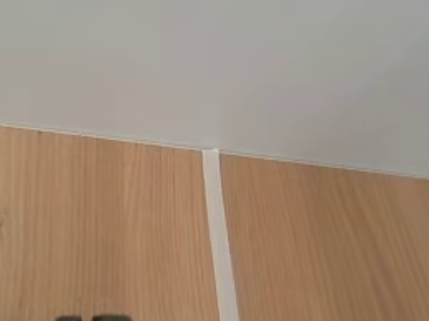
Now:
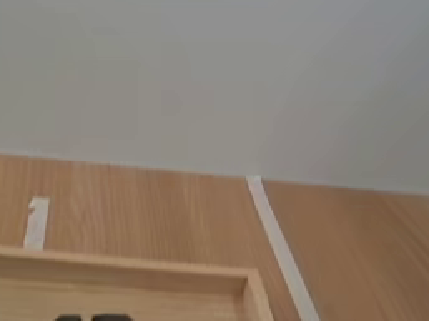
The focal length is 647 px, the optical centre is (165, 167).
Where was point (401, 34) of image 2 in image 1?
[418, 23]
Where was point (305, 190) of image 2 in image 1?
[267, 170]
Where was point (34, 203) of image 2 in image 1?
out of view
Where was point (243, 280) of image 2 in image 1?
out of view
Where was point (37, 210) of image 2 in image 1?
out of view
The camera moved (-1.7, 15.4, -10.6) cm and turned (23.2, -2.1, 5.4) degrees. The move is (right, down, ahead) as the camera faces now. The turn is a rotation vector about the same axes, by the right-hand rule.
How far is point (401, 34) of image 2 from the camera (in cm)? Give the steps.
Same point in image 1: (418, 23)
Lens distortion: small
Without the rotation = (418, 23) rotated by (-23.2, 2.1, -5.4) degrees = (440, 264)
Disparity in y = 264 - 34 = 230 px
Pixels from centre = 264 - 167 = 97 px
Depth = (focal length * move down - pixels from centre * move ahead) / disparity = (647 * 15.4 - 97 * (-10.6)) / 230 = (9963.8 - (-1028.2)) / 230 = 10992 / 230 = 47.8 cm
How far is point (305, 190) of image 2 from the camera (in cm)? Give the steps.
Same point in image 1: (267, 170)
Lens distortion: small
Without the rotation = (267, 170) rotated by (-23.2, 2.1, -5.4) degrees = (315, 436)
Disparity in y = 436 - 190 = 246 px
Pixels from centre = 436 - 167 = 269 px
Depth = (focal length * move down - pixels from centre * move ahead) / disparity = (647 * 15.4 - 269 * (-10.6)) / 246 = (9963.8 - (-2851.4)) / 246 = 12815.2 / 246 = 52.1 cm
